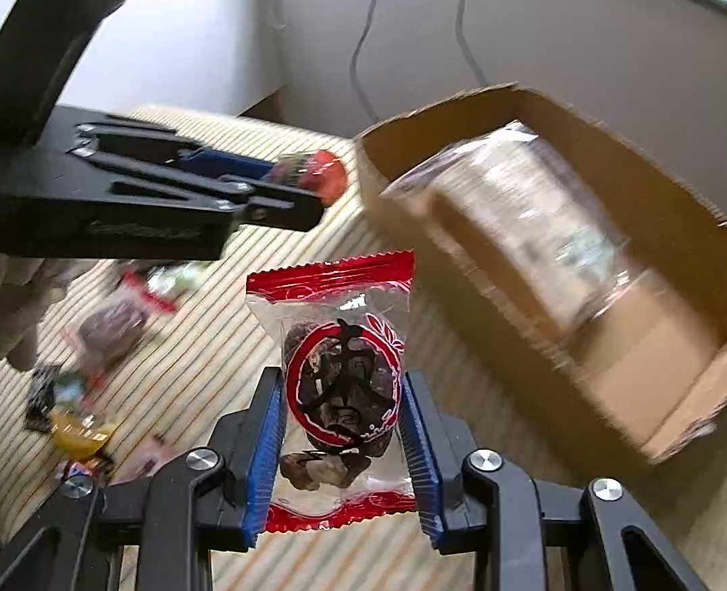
Input: Work out which of the point at column 222, row 38 and the point at column 538, row 117 is closer to the camera.
Output: the point at column 538, row 117
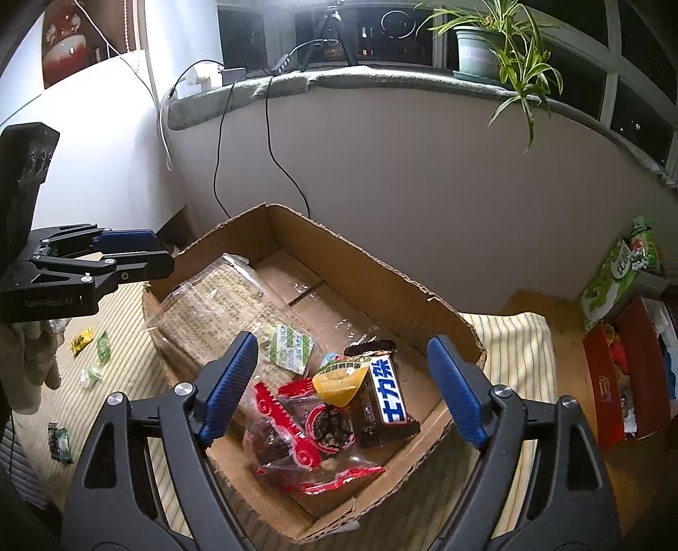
Input: Work out which of the point at column 389, row 325 and the point at column 419, row 382 is closer to the camera.
Output: the point at column 419, row 382
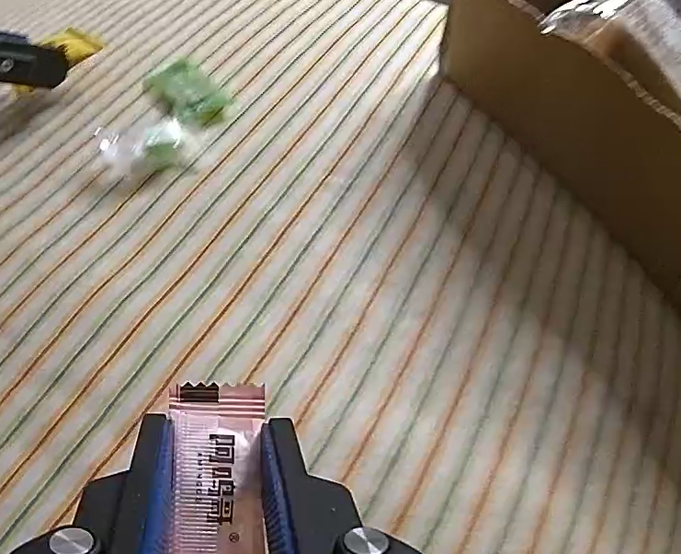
Input: Work out which of the point at column 534, row 18 and the point at column 471, row 64 is closer to the camera.
Output: the point at column 534, row 18
